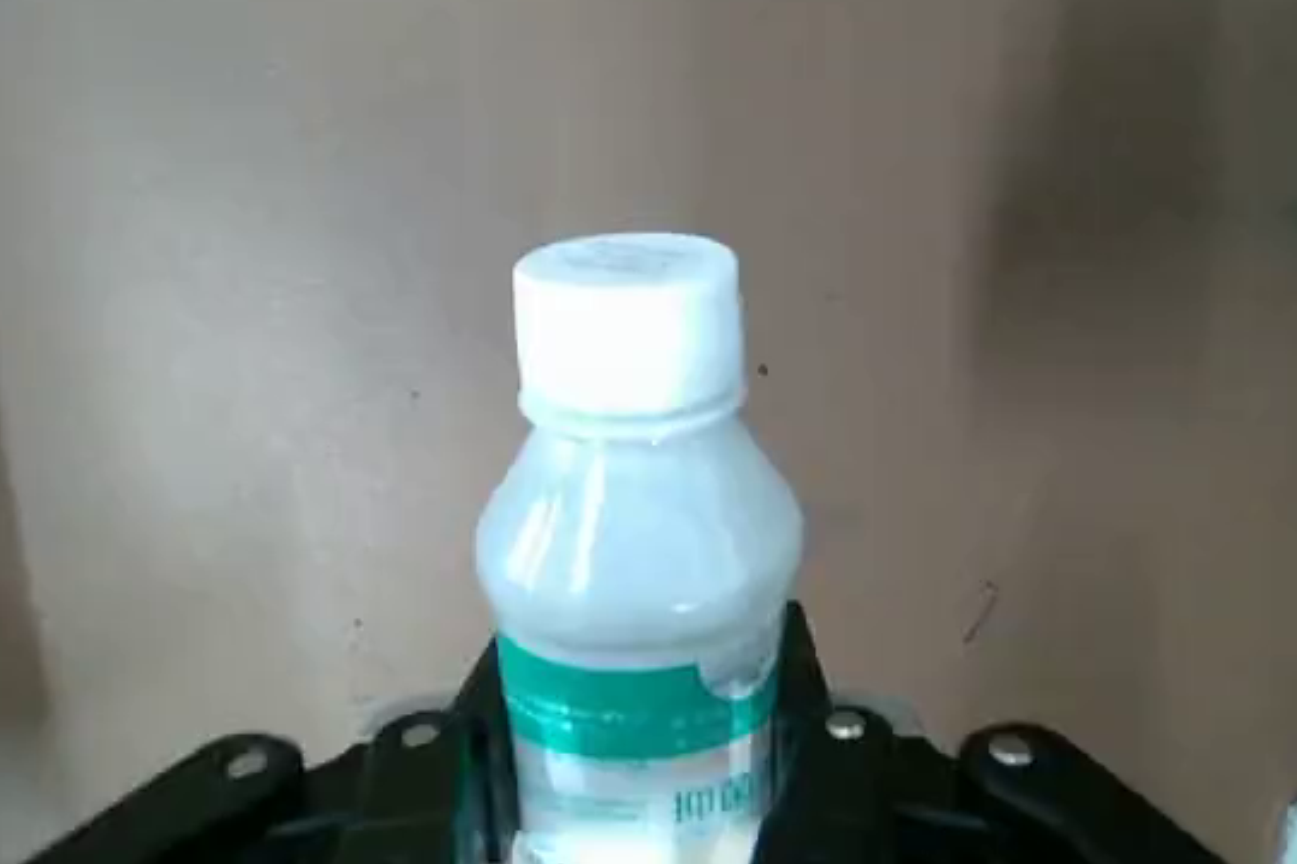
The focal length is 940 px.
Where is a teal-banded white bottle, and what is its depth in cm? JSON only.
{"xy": [638, 549], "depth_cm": 10.9}
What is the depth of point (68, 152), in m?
0.270
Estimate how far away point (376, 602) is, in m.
0.294
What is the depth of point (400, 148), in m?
0.259
